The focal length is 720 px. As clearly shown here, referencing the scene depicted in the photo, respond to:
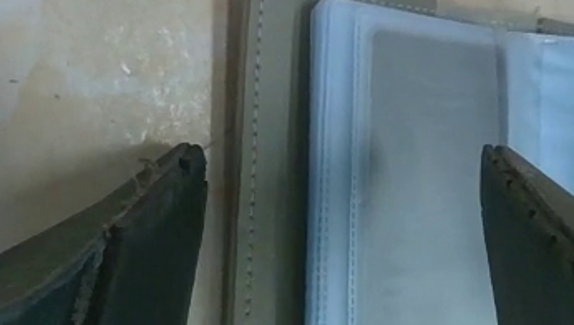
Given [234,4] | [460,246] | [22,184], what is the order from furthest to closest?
[460,246]
[234,4]
[22,184]

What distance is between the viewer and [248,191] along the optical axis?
162 mm

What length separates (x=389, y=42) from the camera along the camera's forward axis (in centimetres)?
16.7

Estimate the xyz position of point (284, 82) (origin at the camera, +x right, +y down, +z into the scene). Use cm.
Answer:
(0.0, -1.9, 16.5)

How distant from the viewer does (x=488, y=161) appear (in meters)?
0.145

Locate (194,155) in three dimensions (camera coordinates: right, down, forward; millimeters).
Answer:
(-18, -2, 147)

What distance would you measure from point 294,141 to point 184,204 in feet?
0.129

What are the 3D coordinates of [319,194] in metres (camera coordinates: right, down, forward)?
(0.007, 0.007, 0.162)

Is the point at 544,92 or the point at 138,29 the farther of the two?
the point at 544,92

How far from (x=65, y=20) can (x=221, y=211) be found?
52 mm

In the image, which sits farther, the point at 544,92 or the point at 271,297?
the point at 544,92

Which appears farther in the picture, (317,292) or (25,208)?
(317,292)

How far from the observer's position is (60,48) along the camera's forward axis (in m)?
0.141

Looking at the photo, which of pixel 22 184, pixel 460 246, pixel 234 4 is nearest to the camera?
pixel 22 184

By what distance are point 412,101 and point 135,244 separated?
0.088 metres

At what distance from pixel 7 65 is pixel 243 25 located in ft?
0.165

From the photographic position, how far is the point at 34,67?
0.454ft

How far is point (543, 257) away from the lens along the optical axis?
0.337ft

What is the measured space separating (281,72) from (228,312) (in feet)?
0.178

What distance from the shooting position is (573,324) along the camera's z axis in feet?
0.293

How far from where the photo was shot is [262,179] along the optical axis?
16.3 centimetres

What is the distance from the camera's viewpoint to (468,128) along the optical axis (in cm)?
18.4
